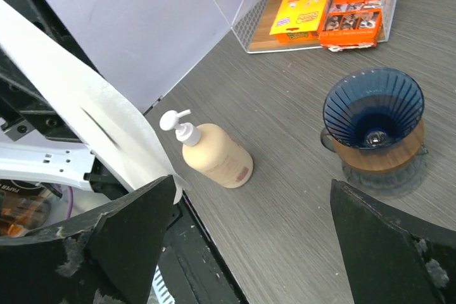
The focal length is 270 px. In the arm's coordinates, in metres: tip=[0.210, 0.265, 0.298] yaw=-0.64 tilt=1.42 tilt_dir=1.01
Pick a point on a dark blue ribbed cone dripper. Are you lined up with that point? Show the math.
Dark blue ribbed cone dripper: pixel (374, 101)
Going straight down, the gripper lands at: (346, 259)
Error right in the image ≈ 0.078 m
Error up in the image ≈ 0.148 m
Image right, in the arm's axes = (cos(yaw), sin(yaw)) = (cos(-0.64), sin(-0.64)) = (0.802, -0.597)
Image up, in the arm's axes = (-sin(yaw), cos(yaw)) = (0.597, 0.802)
Move = error right × image right + error up × image up = 0.078 × (0.802, -0.597) + 0.148 × (0.597, 0.802) = (0.151, 0.072) m
Target = tip + move = (0.210, 0.265) + (0.151, 0.072) = (0.361, 0.337) m
Distance to move = √(0.151² + 0.072²) = 0.167 m
Lined up (within 0.02 m)? 0.167 ≥ 0.02, so no
